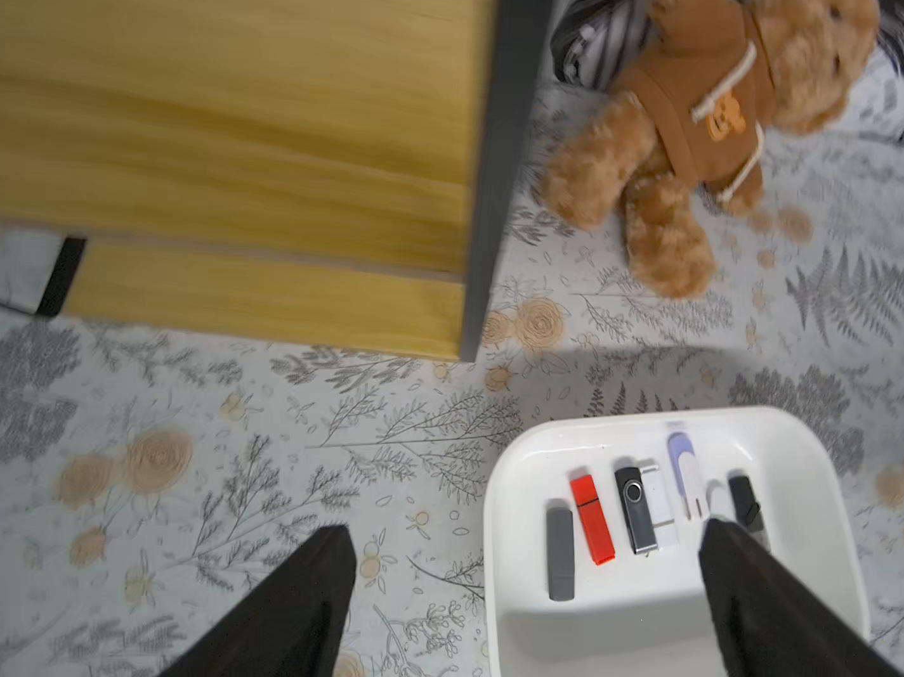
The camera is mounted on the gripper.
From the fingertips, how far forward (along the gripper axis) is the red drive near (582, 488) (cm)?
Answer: 16.2 centimetres
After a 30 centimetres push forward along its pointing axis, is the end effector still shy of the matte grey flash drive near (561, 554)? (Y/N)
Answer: N
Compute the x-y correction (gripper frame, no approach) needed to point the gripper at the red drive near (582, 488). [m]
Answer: 0.051 metres to the right and 0.178 metres down
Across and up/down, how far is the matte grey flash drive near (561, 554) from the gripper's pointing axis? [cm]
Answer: 3.3 centimetres to the right and 20.5 centimetres down
